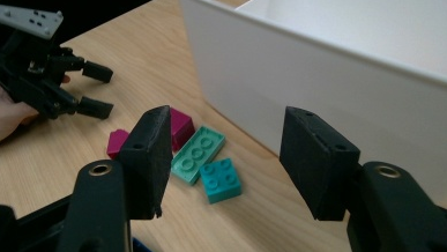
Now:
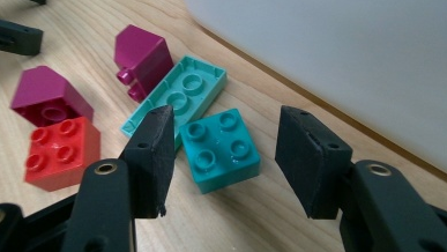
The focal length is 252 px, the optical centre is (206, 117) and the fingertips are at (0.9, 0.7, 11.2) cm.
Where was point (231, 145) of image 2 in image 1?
[225, 177]
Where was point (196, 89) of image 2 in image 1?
[208, 145]
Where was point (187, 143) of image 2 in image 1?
[203, 175]
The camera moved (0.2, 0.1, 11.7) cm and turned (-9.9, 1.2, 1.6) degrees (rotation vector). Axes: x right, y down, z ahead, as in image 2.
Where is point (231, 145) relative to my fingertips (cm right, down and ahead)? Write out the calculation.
Same point in image 1: (225, 177)
Lens distortion: small
With the camera's turn undone = (225, 177) rotated by (9.9, -1.2, -1.6) degrees = (220, 132)
Shift in y = 132 - 145 = -13 px
Pixels from centre = 132 - 117 = 15 px
Depth = (focal length * move down - pixels from centre * move ahead) / shift = (252 * 0.1 - 15 * 11.7) / (-13) = (25.2 - 175.5) / (-13) = -150.3 / (-13) = 11.6 cm
Right of the camera = (x - centre x) * depth / focal length = (231 - 206) * 11.6 / 252 = 1.2 cm
Down from the camera = (y - centre y) * depth / focal length = (145 - 117) * 11.6 / 252 = 1.3 cm
From the fingertips = (right, down, depth) - fingertips = (1.2, 1.3, 11.6) - (0.9, 0.7, 11.2) = (0.3, 0.6, 0.4) cm
Between the fingers? yes
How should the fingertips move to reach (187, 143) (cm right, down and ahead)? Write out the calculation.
Same point in image 1: (203, 175)
Lens distortion: small, but the shift is too small to rely on once the turn is undone
Depth by eye: about 12.2 cm
Right of the camera = (x - centre x) * depth / focal length = (187 - 206) * 12.2 / 252 = -0.9 cm
Down from the camera = (y - centre y) * depth / focal length = (143 - 117) * 12.2 / 252 = 1.3 cm
From the fingertips = (right, down, depth) - fingertips = (-0.9, 1.3, 12.2) - (0.9, 0.7, 11.2) = (-1.8, 0.6, 1.0) cm
Between the fingers? maybe
